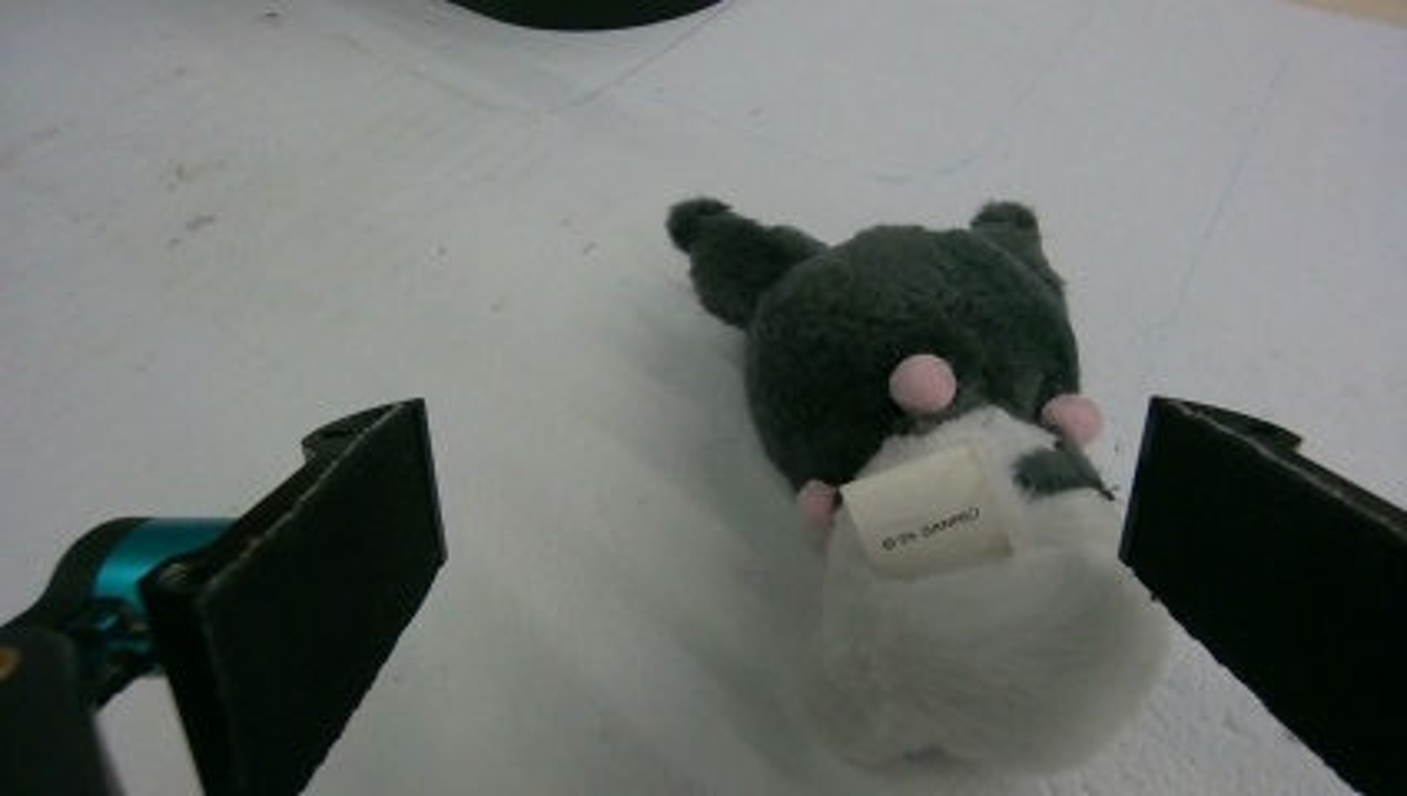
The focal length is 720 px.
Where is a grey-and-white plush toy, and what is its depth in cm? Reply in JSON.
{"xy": [983, 658], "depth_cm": 9.2}
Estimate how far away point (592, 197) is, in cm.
22.9
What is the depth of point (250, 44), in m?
0.299
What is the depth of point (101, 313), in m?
0.204
